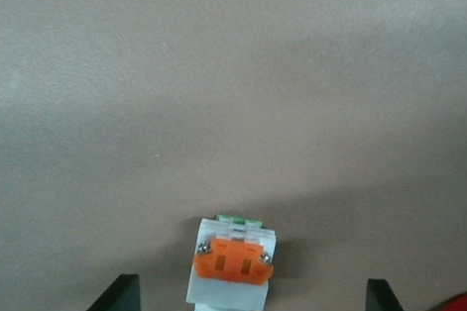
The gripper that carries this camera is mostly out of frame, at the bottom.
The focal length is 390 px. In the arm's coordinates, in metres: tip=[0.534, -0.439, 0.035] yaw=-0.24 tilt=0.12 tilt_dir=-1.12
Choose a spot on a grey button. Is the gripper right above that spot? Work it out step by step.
Grey button: at (232, 278)
Going straight down, the gripper lands at: (253, 289)
Gap right in the image ≈ -0.010 m
Gap up in the image ≈ 0.006 m
Image right, in the arm's axes = (cos(yaw), sin(yaw)) = (cos(-0.24), sin(-0.24)) = (0.971, -0.238)
Image up, in the arm's axes = (-sin(yaw), cos(yaw)) = (0.238, 0.971)
Move = gap right * image right + gap up * image up = -0.010 * (0.971, -0.238) + 0.006 * (0.238, 0.971) = (-0.008, 0.008) m
New position = tip + move = (0.534, -0.439) + (-0.008, 0.008) = (0.526, -0.431) m
Distance to move = sqrt((-0.008)^2 + 0.008^2) = 0.011 m
Lined up (within 0.02 m)? 0.011 < 0.02, so yes
